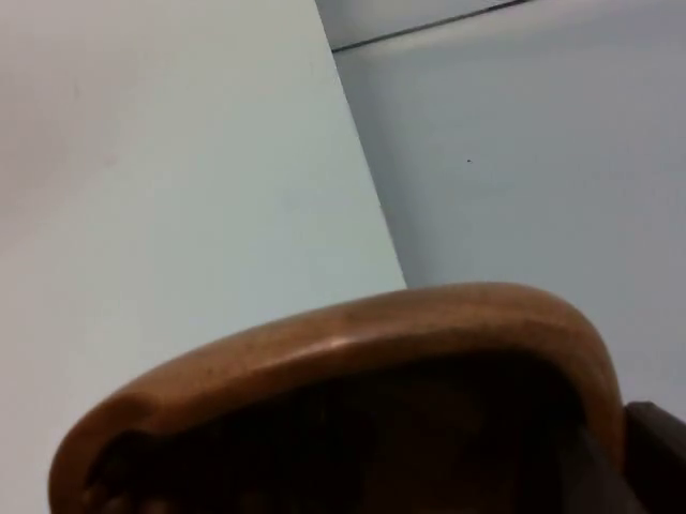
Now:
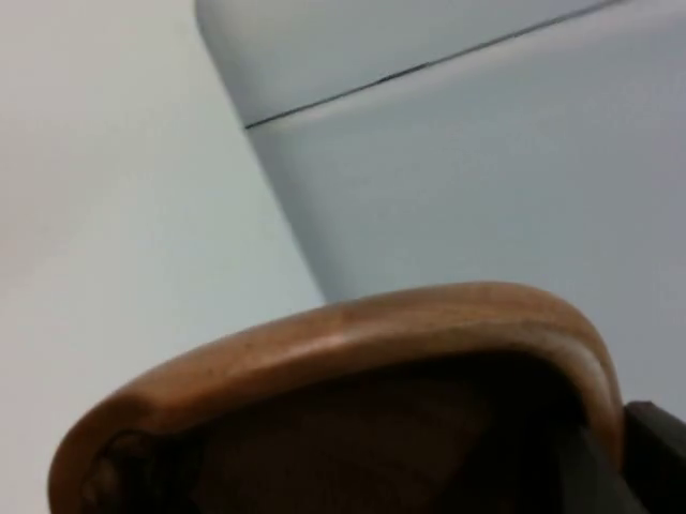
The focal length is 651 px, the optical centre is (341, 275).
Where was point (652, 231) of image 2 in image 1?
out of view
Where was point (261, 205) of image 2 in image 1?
[342, 137]
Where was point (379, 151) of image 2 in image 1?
[475, 89]
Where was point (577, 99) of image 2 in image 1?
out of view
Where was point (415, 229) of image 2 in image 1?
[503, 177]
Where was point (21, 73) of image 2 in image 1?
out of view
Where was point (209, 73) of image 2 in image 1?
out of view
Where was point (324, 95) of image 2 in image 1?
[421, 23]
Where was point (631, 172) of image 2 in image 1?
out of view
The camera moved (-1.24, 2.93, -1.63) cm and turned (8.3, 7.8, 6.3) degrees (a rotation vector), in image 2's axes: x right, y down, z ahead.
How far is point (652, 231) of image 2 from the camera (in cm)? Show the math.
In image 1: out of view, so can't triangulate
Depth by eye ≈ 49.6 cm
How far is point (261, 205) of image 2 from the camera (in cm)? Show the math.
In image 1: (342, 137)
Lens distortion: small
With the camera's turn undone = (342, 137) rotated by (-8.3, -7.8, -6.3) degrees = (244, 238)
Parallax in y = 238 − 205 = 33 px
Pixels from centre = 238 − 275 = -37 px
Depth = (focal length × move down − pixels from centre × move ahead) ÷ parallax = (651 × 2.93 − (-37) × (-1.63)) ÷ 33 = (1907.43 − 60.31) ÷ 33 = 1847.12 ÷ 33 = 56.0 cm
